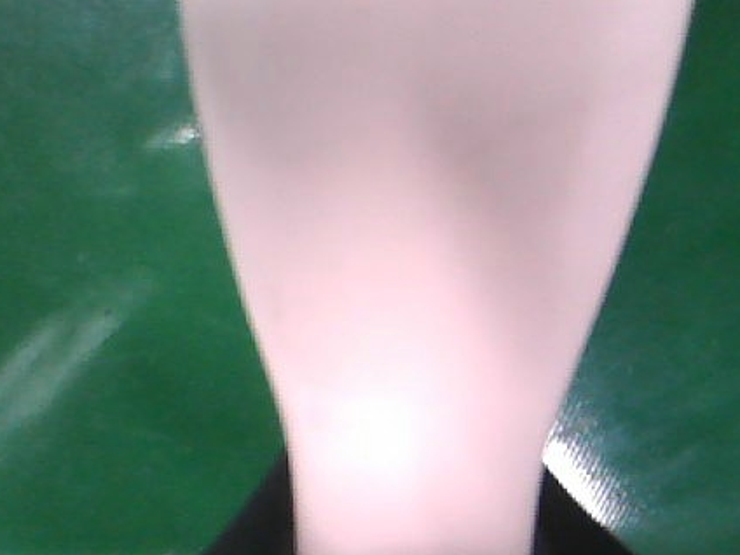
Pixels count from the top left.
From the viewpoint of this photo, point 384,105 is 8 cm away.
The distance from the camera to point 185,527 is 18 cm.
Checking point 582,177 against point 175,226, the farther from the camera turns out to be point 175,226.
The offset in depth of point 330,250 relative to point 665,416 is -8 cm.
